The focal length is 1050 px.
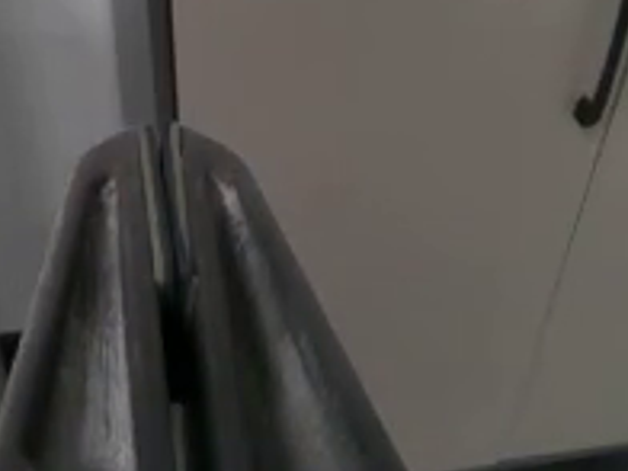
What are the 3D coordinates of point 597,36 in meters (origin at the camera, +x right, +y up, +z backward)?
(0.180, 0.133, -0.753)

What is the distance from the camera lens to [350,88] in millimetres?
722

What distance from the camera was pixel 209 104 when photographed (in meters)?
0.690

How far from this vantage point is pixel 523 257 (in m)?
0.937

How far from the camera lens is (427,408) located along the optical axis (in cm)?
110.0

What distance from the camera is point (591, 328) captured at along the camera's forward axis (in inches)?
41.63

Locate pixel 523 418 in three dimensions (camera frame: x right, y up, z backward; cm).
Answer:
(20.7, -18.8, -117.5)

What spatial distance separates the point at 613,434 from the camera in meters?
1.256

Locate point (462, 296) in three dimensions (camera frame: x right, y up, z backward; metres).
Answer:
(0.120, -0.051, -0.956)

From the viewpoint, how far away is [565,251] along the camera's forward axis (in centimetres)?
94.5

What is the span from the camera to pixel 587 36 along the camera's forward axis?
2.463ft

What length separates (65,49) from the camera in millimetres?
1008
